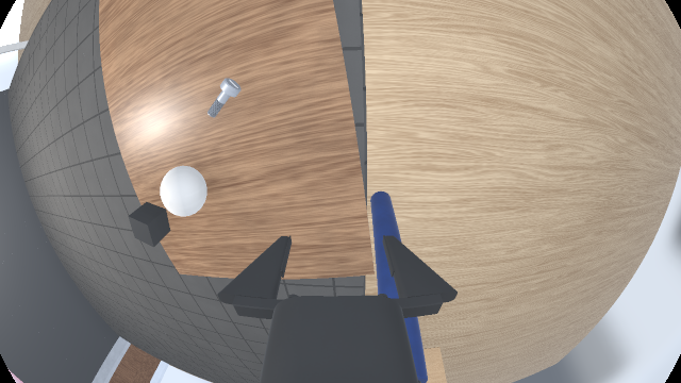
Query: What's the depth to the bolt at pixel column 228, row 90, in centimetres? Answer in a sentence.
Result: From the lens, the bolt at pixel column 228, row 90 is about 13.8 centimetres away.
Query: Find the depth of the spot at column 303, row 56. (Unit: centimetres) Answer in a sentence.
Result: Seen from the camera, the spot at column 303, row 56 lies at a depth of 14.0 centimetres.
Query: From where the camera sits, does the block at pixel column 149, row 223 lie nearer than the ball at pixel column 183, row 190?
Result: no
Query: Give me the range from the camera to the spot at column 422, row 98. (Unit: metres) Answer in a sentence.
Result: From the viewpoint of this photo, the spot at column 422, row 98 is 0.812 metres away.
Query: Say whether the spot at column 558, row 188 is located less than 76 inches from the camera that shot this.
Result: yes
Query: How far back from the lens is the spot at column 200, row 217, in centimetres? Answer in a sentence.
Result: The camera sees the spot at column 200, row 217 at a depth of 20.5 centimetres.
